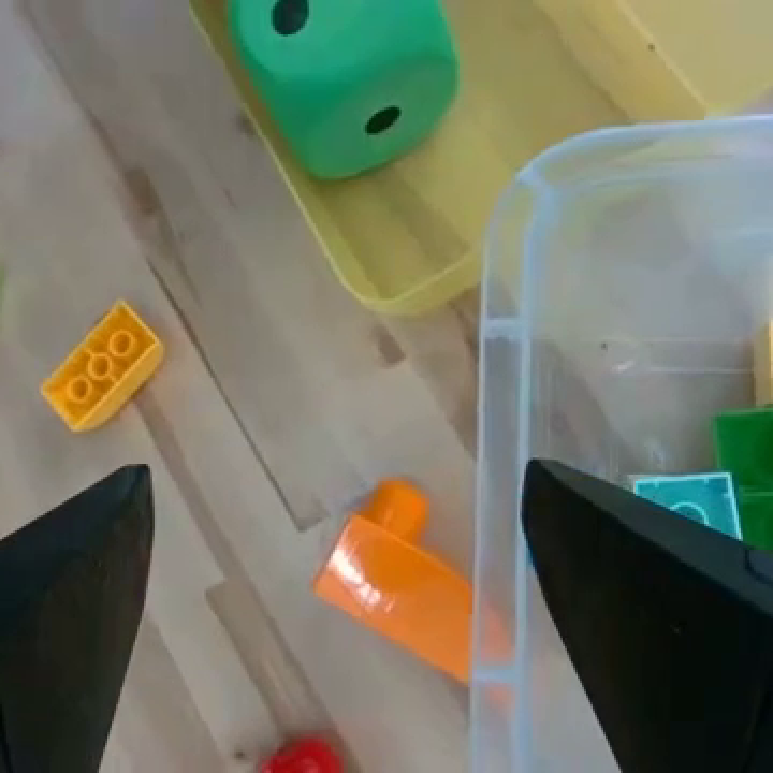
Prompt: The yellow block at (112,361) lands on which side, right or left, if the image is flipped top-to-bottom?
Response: left

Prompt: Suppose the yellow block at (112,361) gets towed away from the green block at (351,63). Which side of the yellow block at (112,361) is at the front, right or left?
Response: left

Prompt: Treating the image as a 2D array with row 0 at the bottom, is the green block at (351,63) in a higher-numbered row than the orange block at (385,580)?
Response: yes

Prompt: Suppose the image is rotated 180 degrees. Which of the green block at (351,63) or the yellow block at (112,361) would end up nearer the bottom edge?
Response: the green block

